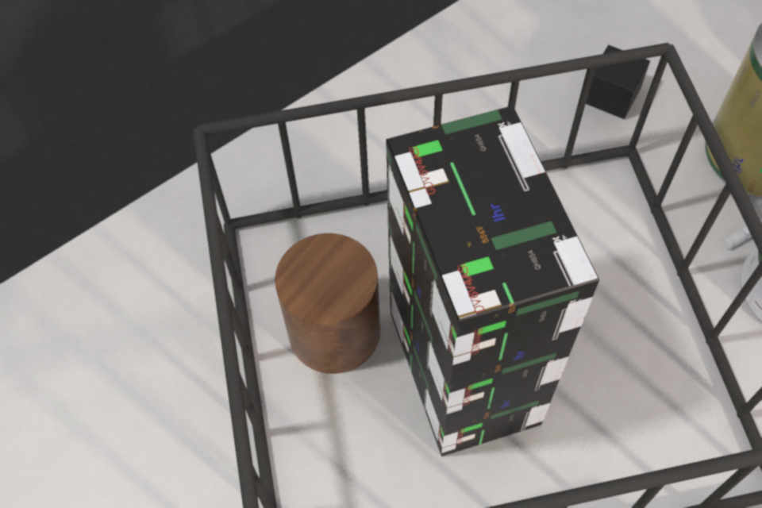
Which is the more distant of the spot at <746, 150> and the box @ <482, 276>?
the spot at <746, 150>

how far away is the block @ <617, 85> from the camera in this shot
0.626 metres

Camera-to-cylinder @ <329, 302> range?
0.502 metres

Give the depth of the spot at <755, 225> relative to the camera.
0.477 metres

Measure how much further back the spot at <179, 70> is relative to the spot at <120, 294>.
0.202 metres

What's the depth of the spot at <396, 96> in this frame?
0.525 metres

